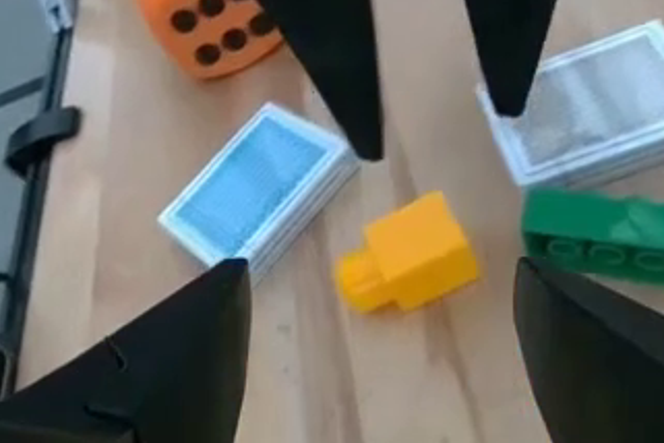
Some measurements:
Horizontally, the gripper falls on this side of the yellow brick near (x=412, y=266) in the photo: left
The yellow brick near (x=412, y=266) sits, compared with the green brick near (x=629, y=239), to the left in the photo.
